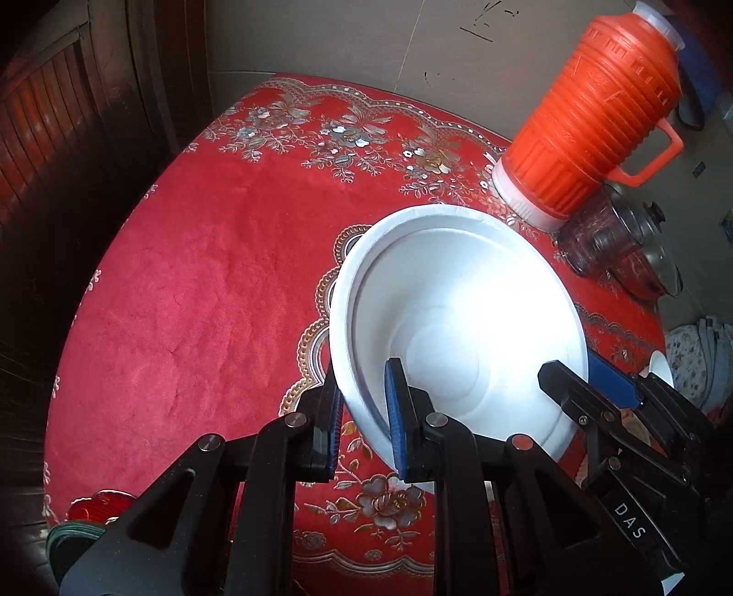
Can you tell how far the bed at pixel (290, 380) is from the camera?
The camera can't see the bed from here.
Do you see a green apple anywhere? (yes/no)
No
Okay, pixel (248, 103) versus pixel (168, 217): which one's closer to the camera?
Pixel (168, 217)
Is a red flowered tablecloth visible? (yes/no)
Yes
